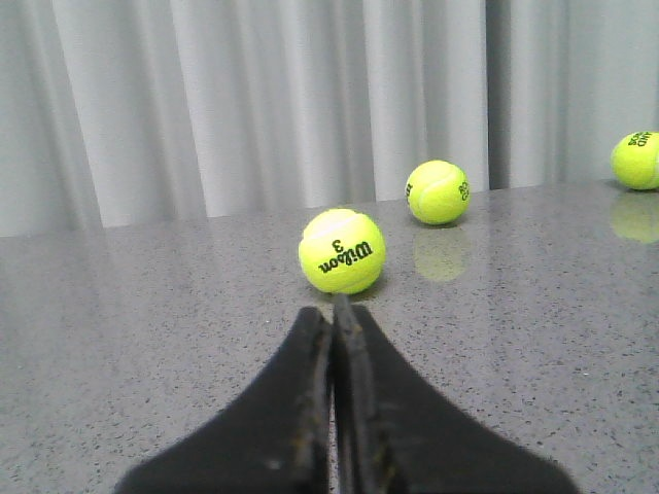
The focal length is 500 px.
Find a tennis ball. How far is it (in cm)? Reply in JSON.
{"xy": [342, 251], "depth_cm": 36.9}
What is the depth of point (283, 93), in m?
0.642
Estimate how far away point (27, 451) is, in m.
0.263
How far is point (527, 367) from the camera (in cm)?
28.5
